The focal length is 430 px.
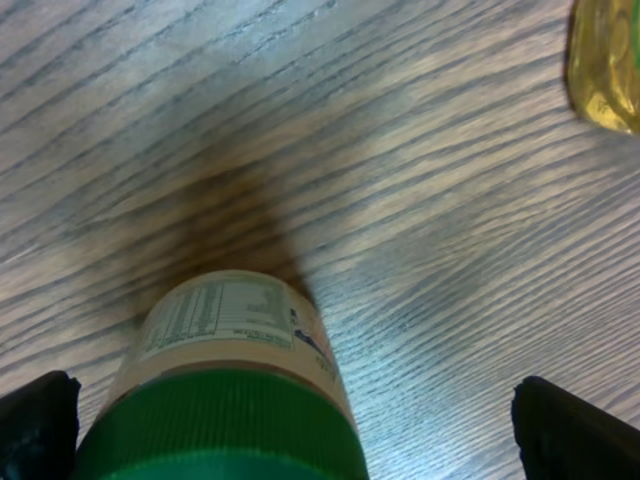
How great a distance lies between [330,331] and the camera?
162 millimetres

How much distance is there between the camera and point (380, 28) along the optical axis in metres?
0.133

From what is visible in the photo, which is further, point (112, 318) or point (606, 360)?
point (606, 360)

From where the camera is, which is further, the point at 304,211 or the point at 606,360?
the point at 606,360

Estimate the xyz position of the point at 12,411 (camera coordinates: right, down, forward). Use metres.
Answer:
(-0.053, 0.029, 0.072)

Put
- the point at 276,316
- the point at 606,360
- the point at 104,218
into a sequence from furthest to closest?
the point at 606,360 > the point at 104,218 > the point at 276,316

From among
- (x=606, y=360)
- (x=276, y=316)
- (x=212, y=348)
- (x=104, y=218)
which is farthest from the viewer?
(x=606, y=360)

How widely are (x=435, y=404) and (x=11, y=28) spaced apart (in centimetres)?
19.5

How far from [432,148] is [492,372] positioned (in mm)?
96

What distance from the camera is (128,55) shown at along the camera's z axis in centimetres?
12.5

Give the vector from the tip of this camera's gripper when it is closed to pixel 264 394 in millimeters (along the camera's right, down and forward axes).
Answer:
(-8, -5, -12)

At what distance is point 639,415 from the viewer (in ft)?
0.646

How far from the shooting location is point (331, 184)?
0.477ft

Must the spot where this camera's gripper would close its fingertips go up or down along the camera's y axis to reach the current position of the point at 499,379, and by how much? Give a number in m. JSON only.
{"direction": "down", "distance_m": 0.023}

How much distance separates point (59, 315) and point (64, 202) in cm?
4.0

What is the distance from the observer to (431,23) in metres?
0.135

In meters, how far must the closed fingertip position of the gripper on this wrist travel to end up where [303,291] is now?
0.062

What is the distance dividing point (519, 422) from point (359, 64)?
4.23 inches

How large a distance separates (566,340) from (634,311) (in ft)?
0.100

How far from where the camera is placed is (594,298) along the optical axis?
175 mm

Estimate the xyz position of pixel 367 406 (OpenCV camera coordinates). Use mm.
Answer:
(19, 67, 174)

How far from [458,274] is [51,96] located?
0.147 meters

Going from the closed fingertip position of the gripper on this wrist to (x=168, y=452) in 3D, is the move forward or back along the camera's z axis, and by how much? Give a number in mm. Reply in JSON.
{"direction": "back", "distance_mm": 26}

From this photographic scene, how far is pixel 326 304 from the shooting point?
0.158 metres

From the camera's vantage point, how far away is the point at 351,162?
0.144 metres

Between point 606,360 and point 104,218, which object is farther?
point 606,360

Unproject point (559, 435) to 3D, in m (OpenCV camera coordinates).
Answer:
(0.044, 0.036, 0.080)
